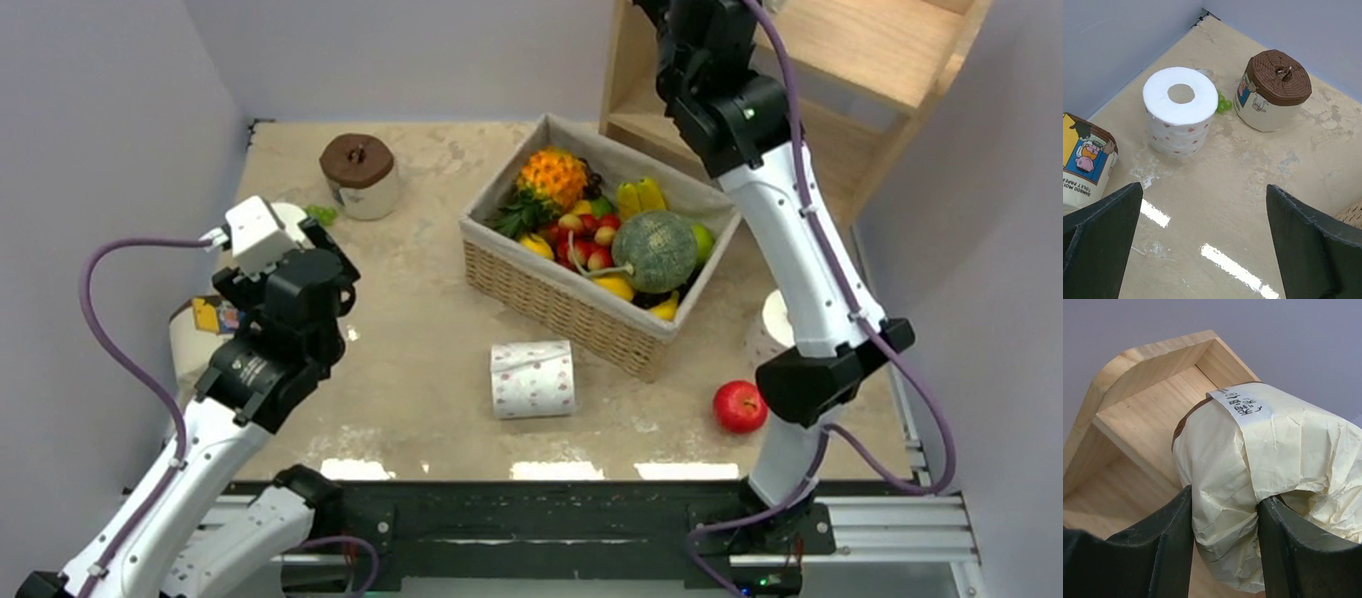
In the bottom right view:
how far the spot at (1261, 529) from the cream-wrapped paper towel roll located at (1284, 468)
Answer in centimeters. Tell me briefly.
Best guess: 3.1 centimeters.

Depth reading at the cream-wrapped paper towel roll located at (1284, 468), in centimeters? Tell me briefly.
I'd estimate 11.6 centimeters.

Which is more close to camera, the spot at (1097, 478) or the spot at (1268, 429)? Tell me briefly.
The closer one is the spot at (1268, 429).

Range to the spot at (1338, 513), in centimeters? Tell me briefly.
Somewhere near 12.8 centimeters.

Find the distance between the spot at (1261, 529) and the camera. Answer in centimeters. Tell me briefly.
10.9 centimeters from the camera.

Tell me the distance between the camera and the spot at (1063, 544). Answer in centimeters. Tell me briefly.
3.5 centimeters, roughly.

